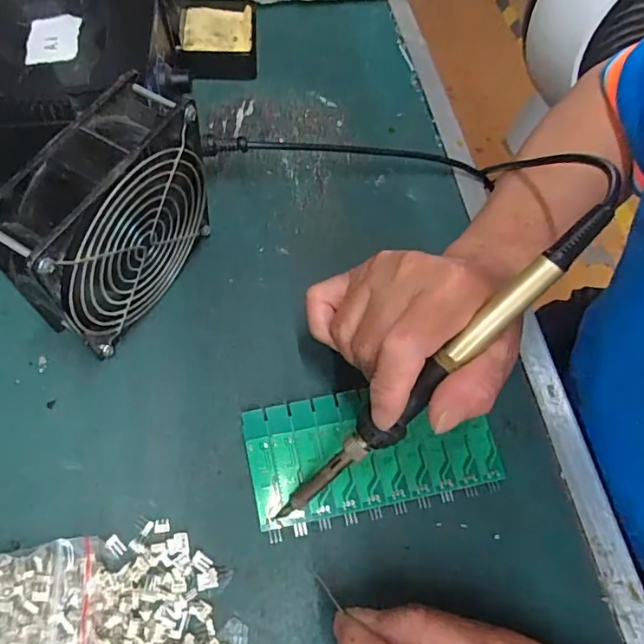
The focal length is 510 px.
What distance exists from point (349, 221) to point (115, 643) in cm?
28.7

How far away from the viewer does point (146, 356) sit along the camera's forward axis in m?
0.305

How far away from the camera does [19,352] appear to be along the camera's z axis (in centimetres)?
29.5

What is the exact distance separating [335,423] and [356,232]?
14.2 cm

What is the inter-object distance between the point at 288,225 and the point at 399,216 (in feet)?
0.266

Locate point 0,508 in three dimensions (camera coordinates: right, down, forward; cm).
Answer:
(-17.7, 10.2, 26.1)

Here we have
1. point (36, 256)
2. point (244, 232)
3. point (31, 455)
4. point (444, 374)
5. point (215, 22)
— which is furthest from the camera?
point (215, 22)

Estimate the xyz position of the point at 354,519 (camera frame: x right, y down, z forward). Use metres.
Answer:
(0.016, 0.107, 0.288)

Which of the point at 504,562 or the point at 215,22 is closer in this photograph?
the point at 504,562

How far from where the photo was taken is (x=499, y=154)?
5.031 feet

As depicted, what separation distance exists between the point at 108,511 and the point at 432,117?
0.372 metres

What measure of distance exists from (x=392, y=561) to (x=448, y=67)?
1.628 m

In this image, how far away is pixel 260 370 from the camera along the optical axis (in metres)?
0.313

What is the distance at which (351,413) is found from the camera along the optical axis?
29.8cm

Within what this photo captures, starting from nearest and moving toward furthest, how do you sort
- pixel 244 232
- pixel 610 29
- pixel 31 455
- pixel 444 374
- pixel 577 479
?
pixel 444 374
pixel 31 455
pixel 577 479
pixel 244 232
pixel 610 29

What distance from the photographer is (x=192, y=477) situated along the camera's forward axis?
28.3cm

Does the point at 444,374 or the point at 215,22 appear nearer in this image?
the point at 444,374

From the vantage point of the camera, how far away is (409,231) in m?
0.368

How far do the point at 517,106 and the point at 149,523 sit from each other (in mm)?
1709

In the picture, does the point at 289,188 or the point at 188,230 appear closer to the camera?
the point at 188,230

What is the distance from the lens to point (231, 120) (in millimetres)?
395

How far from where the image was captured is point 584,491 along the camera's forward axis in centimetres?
31.1

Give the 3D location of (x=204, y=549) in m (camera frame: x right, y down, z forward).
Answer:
(-0.064, 0.120, 0.268)
